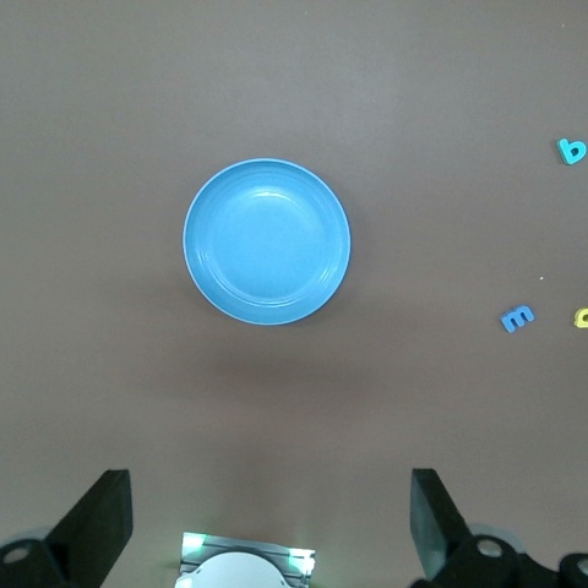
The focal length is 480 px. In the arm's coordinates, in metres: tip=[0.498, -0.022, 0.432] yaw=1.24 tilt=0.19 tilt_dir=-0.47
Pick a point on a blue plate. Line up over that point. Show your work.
Blue plate: at (267, 233)
Going straight down, the gripper lands at: (302, 254)
Error right in the image ≈ -0.042 m
Error up in the image ≈ 0.026 m
Image right, in the arm's axes = (cos(yaw), sin(yaw)) = (cos(1.24), sin(1.24)) = (0.325, 0.946)
Image up, in the arm's axes = (-sin(yaw), cos(yaw)) = (-0.946, 0.325)
Move = error right × image right + error up × image up = -0.042 × (0.325, 0.946) + 0.026 × (-0.946, 0.325) = (-0.038, -0.031) m
Target = tip + move = (0.498, -0.022) + (-0.038, -0.031) = (0.460, -0.053) m
Length of the move = √((-0.038)² + (-0.031)²) = 0.049 m
Lined up before moving (within 0.02 m)? 0.049 ≥ 0.02, so no
